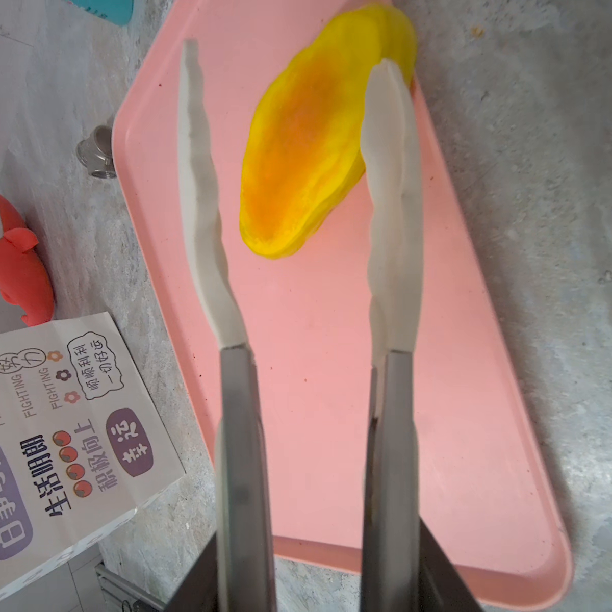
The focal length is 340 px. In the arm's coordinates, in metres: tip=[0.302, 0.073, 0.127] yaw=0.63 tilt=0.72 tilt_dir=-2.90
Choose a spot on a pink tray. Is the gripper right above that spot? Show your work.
Pink tray: at (489, 511)
Going straight down, the gripper lands at: (449, 397)
Offset right in the image ≈ 0.024 m
Offset up in the image ≈ -0.052 m
Image right, in the arm's axes = (cos(yaw), sin(yaw)) = (cos(0.63), sin(0.63)) = (0.808, 0.589)
Image up, in the arm's axes = (-sin(yaw), cos(yaw)) = (-0.589, 0.808)
Move = offset right × image right + offset up × image up = 0.024 × (0.808, 0.589) + (-0.052) × (-0.589, 0.808) = (0.050, -0.028) m
New position = tip + move = (0.302, 0.073) + (0.050, -0.028) = (0.352, 0.045) m
Length of the move = √(0.050² + (-0.028)²) = 0.057 m
Lined up (within 0.02 m)? 0.057 ≥ 0.02, so no
